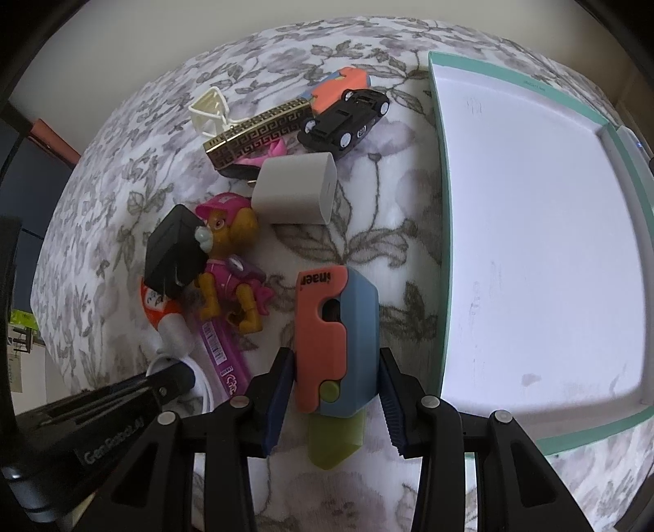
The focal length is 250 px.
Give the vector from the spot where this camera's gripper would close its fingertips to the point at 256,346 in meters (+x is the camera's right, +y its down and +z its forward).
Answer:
(-0.045, -0.003, 0.011)

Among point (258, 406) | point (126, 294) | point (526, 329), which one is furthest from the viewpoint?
point (126, 294)

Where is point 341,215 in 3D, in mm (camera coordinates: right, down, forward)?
(6, -44, 149)

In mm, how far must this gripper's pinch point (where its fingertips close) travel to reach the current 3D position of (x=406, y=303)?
48

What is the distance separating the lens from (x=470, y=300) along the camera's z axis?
0.12 m

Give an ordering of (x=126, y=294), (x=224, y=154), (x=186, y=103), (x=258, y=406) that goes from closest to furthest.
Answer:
(x=258, y=406), (x=224, y=154), (x=126, y=294), (x=186, y=103)

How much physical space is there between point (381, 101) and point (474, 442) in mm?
197

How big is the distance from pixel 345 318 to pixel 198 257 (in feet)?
0.30

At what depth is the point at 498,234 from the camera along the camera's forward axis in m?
0.12

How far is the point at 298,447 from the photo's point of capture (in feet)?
0.40

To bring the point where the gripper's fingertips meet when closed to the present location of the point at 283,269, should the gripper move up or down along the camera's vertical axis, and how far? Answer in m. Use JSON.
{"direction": "up", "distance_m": 0.048}

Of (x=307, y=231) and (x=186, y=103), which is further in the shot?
(x=186, y=103)

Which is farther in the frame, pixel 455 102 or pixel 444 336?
pixel 455 102

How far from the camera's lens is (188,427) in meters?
0.07

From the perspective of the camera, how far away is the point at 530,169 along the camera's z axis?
0.415 feet

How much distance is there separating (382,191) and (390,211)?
0.01m

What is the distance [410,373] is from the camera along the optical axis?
0.396 ft

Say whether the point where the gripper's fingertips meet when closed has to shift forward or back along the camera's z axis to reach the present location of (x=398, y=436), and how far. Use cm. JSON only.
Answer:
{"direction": "back", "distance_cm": 5.7}

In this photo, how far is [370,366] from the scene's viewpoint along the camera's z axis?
107 millimetres

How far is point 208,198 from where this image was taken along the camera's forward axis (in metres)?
0.18

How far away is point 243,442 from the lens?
0.209ft

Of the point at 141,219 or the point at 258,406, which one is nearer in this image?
the point at 258,406

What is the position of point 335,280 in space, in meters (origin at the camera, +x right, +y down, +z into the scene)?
(0.002, -0.004, 0.116)

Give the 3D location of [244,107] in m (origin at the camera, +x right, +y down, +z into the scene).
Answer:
(-0.090, -0.187, 0.201)

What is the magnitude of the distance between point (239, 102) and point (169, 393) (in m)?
0.28

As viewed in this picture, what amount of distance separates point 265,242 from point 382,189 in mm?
81

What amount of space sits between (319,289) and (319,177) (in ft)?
0.20
